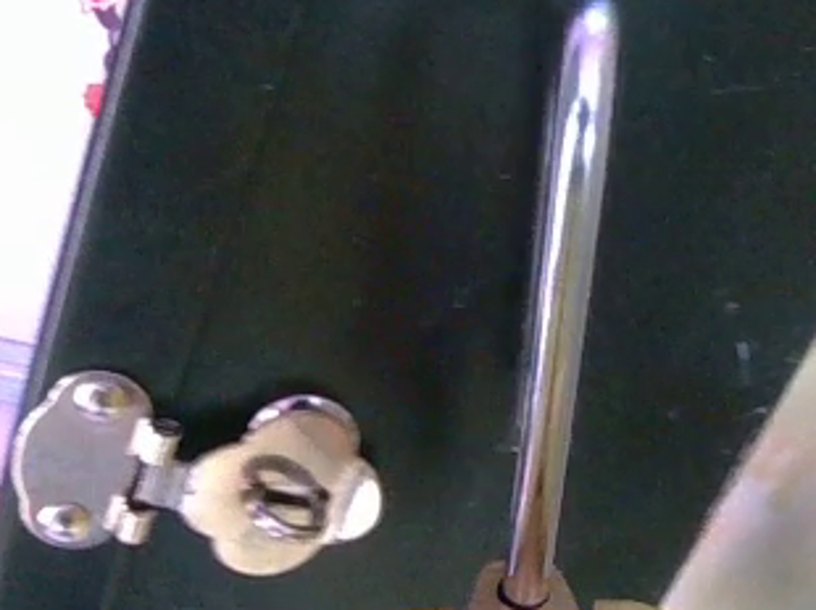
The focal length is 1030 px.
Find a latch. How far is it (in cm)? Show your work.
Position in the image: (98, 469)
Edges: (11, 453), (380, 496)
Span in the image = sqrt((380 - 11)^2 + (496 - 453)^2) = 371 px
Real span ≈ 4.0 cm
Depth = focal length * real span / span in the image = 1030 * 4.0 / 371 = 11.1 cm
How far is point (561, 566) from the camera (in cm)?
13.5
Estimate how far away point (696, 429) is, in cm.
12.9
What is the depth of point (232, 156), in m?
0.10
